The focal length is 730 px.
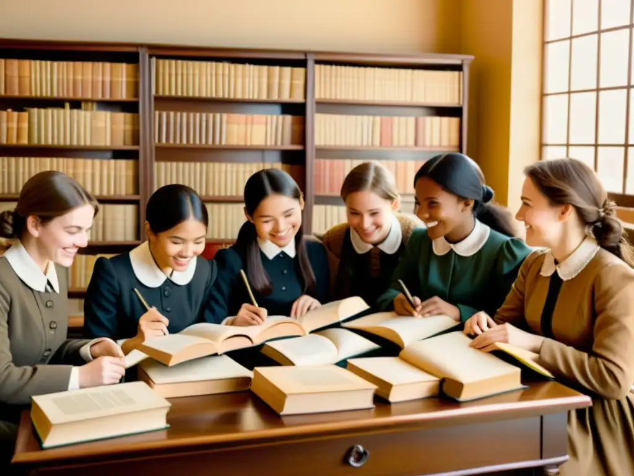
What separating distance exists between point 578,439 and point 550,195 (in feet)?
1.97

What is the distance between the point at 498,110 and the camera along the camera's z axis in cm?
541

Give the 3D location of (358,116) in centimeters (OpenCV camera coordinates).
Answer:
(30, -88, 531)

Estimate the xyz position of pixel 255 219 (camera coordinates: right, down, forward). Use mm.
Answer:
(-202, -60, 2400)

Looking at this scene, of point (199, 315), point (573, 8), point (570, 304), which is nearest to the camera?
point (570, 304)

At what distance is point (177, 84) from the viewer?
4996mm

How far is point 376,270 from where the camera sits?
8.57 ft

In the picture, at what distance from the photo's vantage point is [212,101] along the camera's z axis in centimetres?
525

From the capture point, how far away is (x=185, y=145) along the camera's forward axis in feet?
16.6

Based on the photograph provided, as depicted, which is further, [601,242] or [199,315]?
[199,315]

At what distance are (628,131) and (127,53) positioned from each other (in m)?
3.32

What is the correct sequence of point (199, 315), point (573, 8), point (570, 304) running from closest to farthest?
point (570, 304) < point (199, 315) < point (573, 8)

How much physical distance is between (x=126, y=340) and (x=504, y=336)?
96 cm

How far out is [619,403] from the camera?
5.83ft

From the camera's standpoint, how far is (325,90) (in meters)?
5.21

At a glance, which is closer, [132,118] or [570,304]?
[570,304]

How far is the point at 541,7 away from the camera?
516 cm

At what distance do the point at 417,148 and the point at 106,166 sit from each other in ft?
7.29

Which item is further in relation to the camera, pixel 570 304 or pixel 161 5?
pixel 161 5

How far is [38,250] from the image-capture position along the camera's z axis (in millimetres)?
1821

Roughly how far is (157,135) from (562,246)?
3.64 meters

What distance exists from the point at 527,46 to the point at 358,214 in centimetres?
327

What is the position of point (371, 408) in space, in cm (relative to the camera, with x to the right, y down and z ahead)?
(11, 34, 148)
